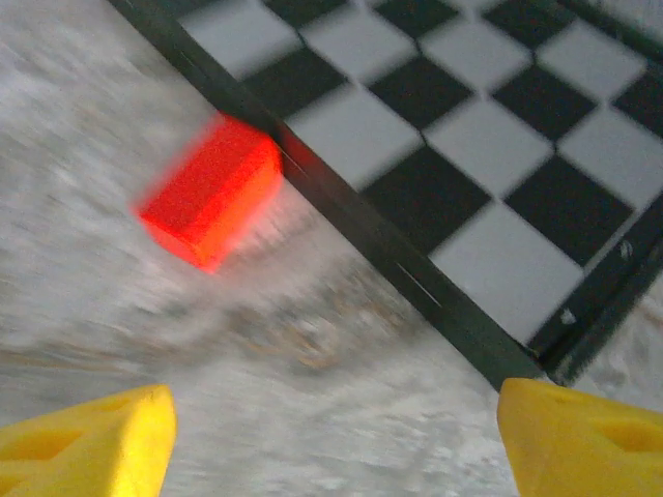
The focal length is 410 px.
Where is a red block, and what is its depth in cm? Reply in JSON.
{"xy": [199, 211], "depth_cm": 16.0}
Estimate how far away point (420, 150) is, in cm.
16.5
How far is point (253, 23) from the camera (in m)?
0.195
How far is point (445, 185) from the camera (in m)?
0.158
